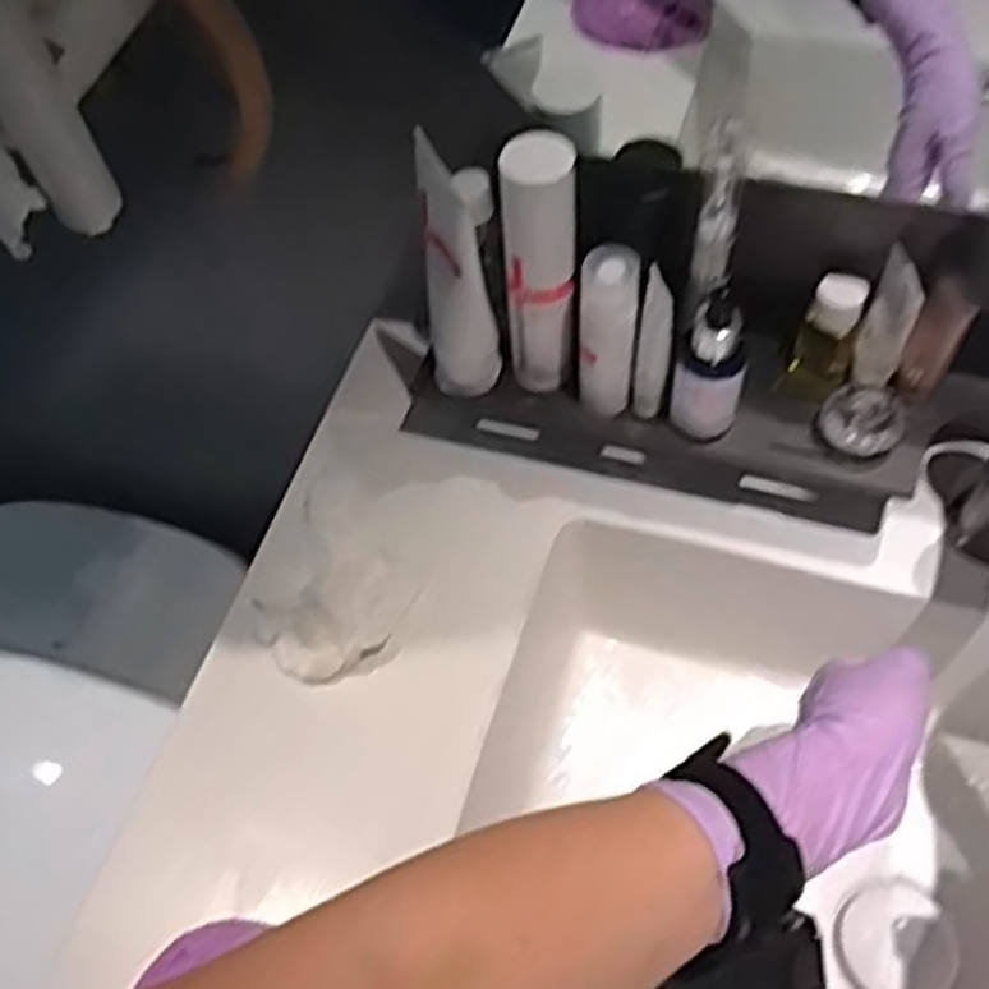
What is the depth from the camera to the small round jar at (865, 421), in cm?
57.2
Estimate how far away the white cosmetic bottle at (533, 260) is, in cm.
55.6
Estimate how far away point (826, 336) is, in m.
0.568
